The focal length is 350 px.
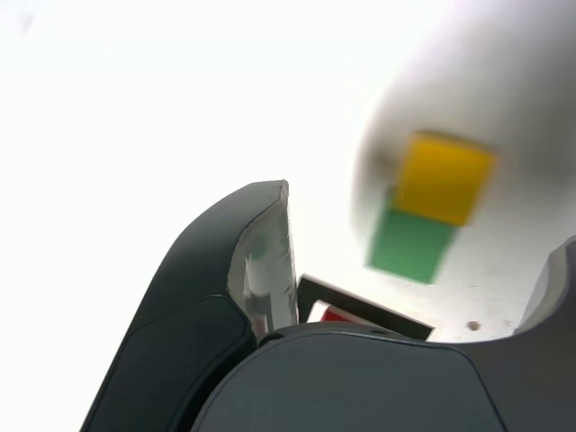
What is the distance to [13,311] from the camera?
0.398 m

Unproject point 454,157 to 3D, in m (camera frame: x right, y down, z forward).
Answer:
(0.087, -0.030, 0.181)

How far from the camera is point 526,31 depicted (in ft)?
0.604

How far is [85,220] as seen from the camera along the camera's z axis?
1.041 feet

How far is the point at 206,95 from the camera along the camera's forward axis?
0.804 feet

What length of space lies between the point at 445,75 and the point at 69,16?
0.858 feet

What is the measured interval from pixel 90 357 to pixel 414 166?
0.396 m

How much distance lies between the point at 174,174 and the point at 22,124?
0.485 ft

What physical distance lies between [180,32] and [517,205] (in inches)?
9.61

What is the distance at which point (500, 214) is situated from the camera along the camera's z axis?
0.219 m

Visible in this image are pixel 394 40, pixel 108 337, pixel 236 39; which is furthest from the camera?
pixel 108 337

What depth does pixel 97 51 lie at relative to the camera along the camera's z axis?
256 mm

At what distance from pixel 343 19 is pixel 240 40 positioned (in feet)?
0.217

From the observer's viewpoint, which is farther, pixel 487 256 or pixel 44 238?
pixel 44 238

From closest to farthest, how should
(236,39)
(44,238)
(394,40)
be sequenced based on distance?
1. (394,40)
2. (236,39)
3. (44,238)

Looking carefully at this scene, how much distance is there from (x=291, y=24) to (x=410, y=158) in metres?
0.111

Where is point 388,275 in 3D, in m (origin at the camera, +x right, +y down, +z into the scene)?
(0.075, 0.043, 0.255)

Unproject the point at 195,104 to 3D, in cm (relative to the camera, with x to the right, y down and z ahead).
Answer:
(-6.4, -7.9, 25.0)

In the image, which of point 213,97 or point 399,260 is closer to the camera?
point 399,260

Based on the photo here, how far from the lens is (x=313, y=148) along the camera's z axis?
23.7 centimetres

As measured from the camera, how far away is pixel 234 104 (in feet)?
0.794

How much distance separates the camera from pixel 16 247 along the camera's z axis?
357 mm

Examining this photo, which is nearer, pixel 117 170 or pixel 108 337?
pixel 117 170
